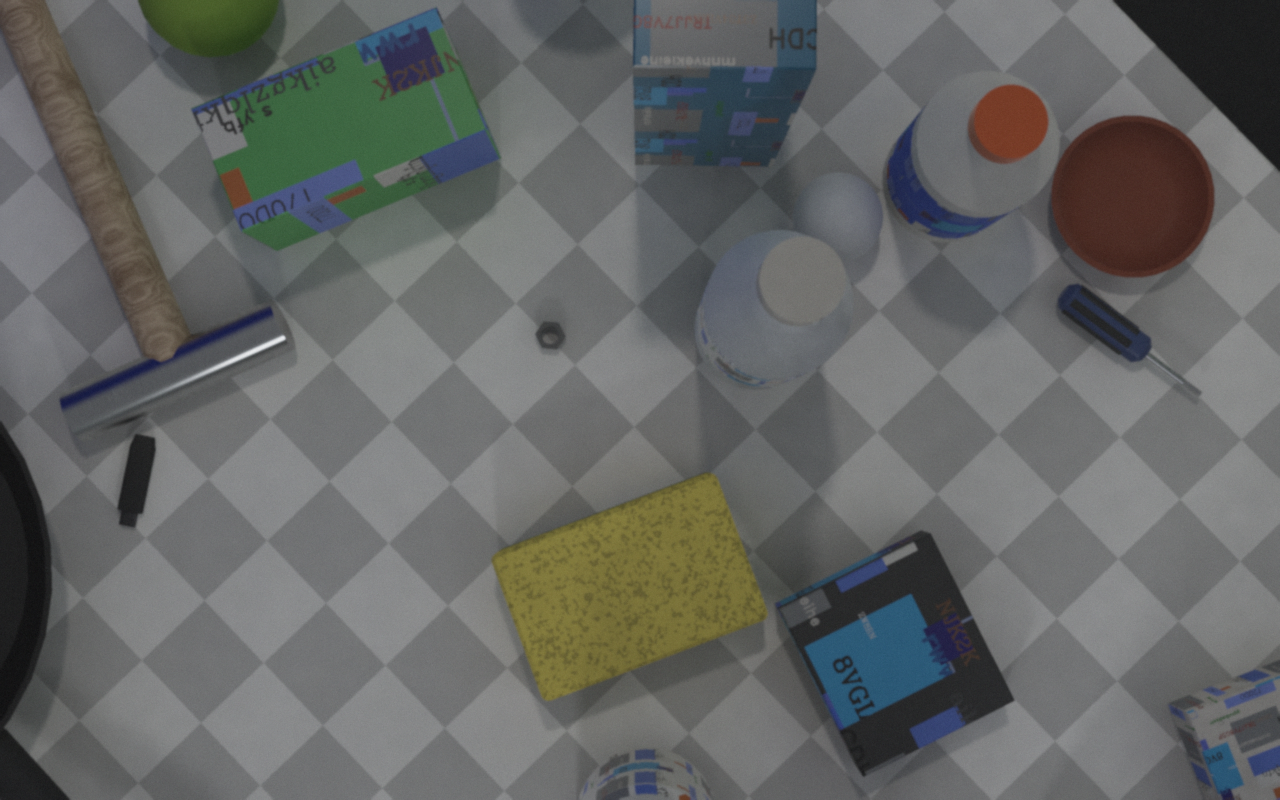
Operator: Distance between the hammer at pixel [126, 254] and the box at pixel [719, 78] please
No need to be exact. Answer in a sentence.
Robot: The straight-line distance between the hammer at pixel [126, 254] and the box at pixel [719, 78] is 322 millimetres.
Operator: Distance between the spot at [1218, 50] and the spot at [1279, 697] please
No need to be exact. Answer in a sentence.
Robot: The straight-line distance between the spot at [1218, 50] and the spot at [1279, 697] is 1121 millimetres.
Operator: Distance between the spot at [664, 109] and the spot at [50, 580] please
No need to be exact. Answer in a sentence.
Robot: The straight-line distance between the spot at [664, 109] and the spot at [50, 580] is 356 millimetres.
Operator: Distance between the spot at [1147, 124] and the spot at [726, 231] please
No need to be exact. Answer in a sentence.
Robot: The straight-line distance between the spot at [1147, 124] and the spot at [726, 231] is 209 millimetres.
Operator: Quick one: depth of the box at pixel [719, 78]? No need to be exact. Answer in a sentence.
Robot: The box at pixel [719, 78] sits 601 millimetres from the camera.
